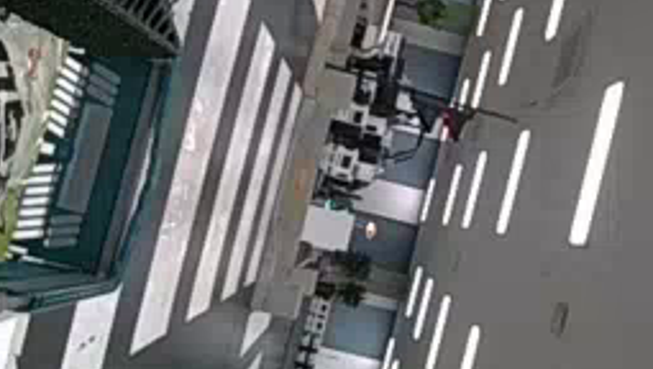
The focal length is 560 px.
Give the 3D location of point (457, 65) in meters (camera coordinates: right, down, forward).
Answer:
(3.572, -3.233, 15.003)

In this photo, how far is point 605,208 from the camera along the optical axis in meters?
3.731

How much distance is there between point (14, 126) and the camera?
1.227 feet

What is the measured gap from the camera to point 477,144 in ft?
31.299

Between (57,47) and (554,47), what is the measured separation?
21.769ft

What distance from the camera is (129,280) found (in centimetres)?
291.0

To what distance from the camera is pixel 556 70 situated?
588.8 cm

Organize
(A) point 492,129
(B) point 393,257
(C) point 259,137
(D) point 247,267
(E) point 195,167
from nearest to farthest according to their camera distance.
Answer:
(E) point 195,167, (C) point 259,137, (D) point 247,267, (A) point 492,129, (B) point 393,257

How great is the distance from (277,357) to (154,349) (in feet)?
27.053

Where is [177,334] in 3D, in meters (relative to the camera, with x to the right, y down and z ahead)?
(-1.028, 1.055, 3.963)

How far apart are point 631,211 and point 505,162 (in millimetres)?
3921

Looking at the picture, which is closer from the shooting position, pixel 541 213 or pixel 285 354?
pixel 541 213

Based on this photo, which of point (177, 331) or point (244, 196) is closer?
point (177, 331)

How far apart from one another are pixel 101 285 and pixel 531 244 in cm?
529.7

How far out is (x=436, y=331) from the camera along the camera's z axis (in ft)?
28.727

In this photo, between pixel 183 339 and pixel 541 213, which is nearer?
pixel 183 339

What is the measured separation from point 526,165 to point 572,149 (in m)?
1.445

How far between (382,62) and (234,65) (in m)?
5.425

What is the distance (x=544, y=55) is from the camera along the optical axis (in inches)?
262.64

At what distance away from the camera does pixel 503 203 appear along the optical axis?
6.704 m

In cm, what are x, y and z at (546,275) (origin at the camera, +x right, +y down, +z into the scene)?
(189.4, 78.1, 456.5)

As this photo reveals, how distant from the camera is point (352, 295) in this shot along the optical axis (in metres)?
15.052

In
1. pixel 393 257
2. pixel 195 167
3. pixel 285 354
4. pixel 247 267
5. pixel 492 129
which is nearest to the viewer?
pixel 195 167
